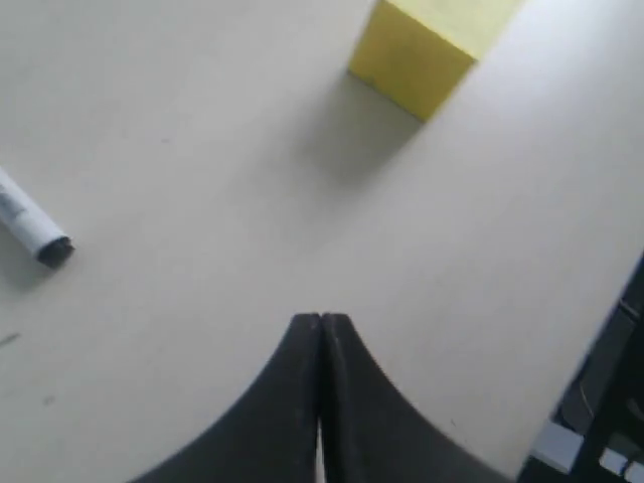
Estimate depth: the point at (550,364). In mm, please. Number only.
242
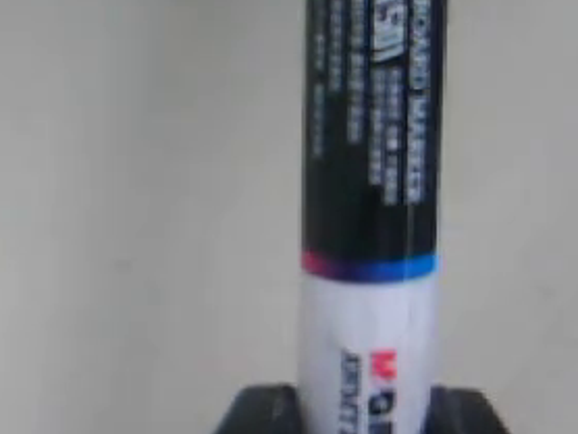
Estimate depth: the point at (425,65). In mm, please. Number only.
92
